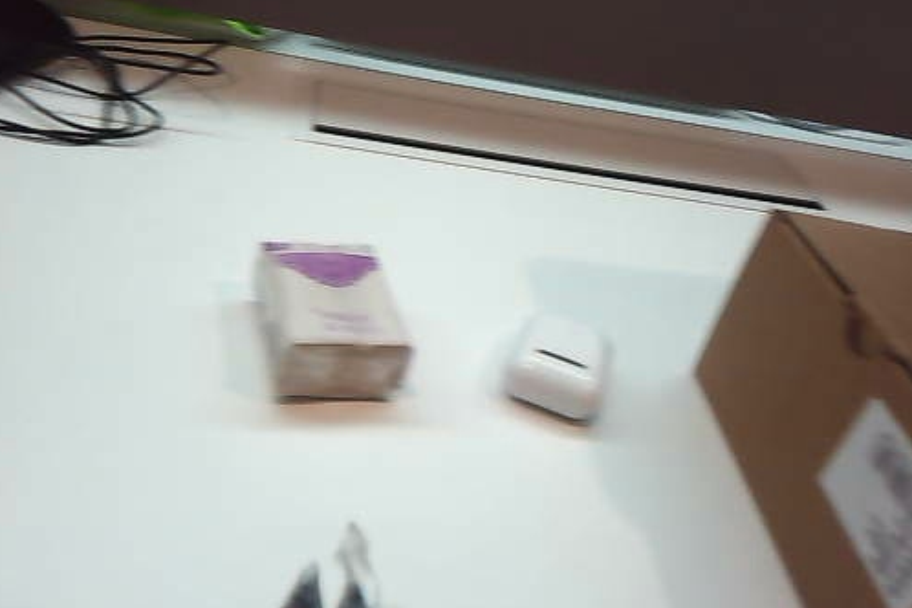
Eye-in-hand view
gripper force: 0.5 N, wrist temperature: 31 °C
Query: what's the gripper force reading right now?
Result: 0.5 N
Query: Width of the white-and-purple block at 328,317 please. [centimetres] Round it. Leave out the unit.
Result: 6
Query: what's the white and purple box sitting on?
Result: a white tabletop
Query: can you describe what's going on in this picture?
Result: it's a blurry view of a white tabletop with a small white and purple box, a small rounded white object with a dark slot or line on it, and part of a brown cardboard box on the right. some black cables are bunched up at the top left, and the tips of a gripper poke in at the bottom.
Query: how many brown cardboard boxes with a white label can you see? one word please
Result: one
